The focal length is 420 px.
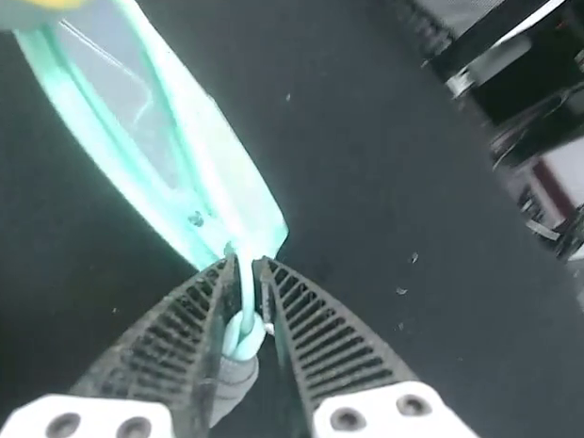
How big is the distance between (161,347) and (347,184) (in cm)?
29.0

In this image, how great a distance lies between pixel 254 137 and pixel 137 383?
278 mm

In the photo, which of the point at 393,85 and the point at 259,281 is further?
the point at 393,85

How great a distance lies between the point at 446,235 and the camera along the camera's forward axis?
0.39 meters

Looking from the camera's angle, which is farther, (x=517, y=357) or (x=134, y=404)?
(x=517, y=357)

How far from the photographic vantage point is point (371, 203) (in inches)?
14.56

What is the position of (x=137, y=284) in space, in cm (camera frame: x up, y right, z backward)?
(-4.3, -10.0, -27.7)

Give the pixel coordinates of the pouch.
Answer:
(163, 147)

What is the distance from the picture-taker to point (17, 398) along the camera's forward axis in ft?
0.77

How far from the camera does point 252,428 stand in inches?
11.01

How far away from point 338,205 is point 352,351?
0.27 m

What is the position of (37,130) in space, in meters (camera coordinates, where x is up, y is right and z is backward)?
(0.058, -0.167, -0.281)

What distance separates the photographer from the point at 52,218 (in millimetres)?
270

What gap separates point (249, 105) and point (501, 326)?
0.976ft

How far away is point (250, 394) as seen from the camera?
28.5 cm

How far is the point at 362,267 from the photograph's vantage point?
1.139ft

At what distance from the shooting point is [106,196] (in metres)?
0.29

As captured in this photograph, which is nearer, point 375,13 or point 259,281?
point 259,281
